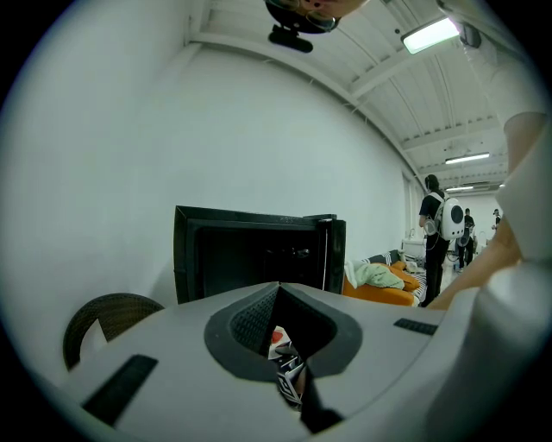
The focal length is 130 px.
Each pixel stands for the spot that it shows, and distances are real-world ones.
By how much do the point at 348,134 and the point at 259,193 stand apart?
1415 mm

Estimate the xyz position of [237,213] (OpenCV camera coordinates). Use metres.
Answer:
(-0.082, -0.011, 0.253)

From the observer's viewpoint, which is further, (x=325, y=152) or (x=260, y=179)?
(x=325, y=152)

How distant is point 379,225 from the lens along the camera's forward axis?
1581mm

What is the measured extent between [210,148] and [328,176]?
98.8 centimetres

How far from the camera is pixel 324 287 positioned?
13.77 inches

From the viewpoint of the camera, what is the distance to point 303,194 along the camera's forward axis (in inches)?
39.75

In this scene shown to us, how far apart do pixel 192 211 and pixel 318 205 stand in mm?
1004

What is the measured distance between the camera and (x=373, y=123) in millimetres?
1548

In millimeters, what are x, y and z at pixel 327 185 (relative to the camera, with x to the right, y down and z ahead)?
(445, -309, 1125)

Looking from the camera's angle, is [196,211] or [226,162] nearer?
[196,211]

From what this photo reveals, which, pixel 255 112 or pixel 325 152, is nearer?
pixel 255 112

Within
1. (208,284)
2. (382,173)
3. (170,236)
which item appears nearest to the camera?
(208,284)

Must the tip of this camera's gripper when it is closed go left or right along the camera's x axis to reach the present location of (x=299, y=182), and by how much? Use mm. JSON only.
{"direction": "right", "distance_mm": 160}

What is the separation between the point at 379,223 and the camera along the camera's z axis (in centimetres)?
156.6

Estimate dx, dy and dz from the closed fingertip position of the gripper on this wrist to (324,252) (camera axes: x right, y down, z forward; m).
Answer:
(0.129, 0.046, 0.257)

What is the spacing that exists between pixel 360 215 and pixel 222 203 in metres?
1.427

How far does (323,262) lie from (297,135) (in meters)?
1.060

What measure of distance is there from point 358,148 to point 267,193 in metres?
1.424

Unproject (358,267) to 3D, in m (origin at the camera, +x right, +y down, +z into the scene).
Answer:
(0.769, 0.464, 1.099)

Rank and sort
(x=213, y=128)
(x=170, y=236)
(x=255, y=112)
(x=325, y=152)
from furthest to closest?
(x=325, y=152)
(x=255, y=112)
(x=213, y=128)
(x=170, y=236)

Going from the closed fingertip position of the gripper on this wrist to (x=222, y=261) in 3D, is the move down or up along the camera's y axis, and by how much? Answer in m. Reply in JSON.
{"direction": "down", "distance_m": 0.122}

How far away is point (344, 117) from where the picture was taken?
1328mm

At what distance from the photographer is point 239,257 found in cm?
53.7

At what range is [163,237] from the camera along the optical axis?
0.597m

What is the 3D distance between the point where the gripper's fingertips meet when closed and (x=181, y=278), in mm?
205

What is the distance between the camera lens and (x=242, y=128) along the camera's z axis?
808 millimetres
